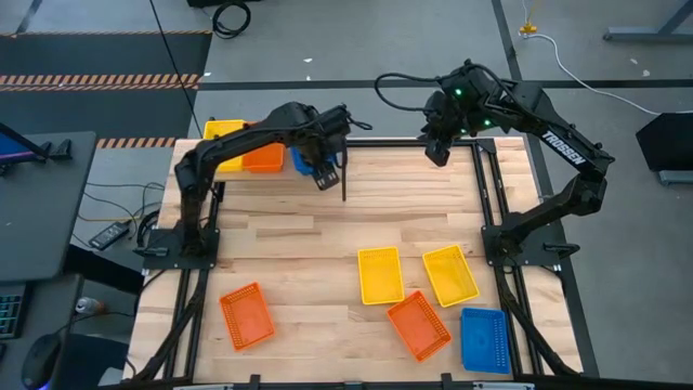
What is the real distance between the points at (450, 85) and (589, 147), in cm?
27.0
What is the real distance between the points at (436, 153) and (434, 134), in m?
0.061
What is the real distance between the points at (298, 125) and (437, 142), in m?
0.285
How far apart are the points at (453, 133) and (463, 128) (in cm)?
3.1
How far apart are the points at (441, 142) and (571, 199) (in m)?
0.281
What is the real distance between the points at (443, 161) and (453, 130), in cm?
6.8
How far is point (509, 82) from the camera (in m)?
0.625
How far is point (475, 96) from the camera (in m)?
0.621
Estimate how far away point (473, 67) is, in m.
0.606
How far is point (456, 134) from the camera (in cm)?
71.8
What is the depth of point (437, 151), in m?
0.705
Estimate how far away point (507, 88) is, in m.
0.637
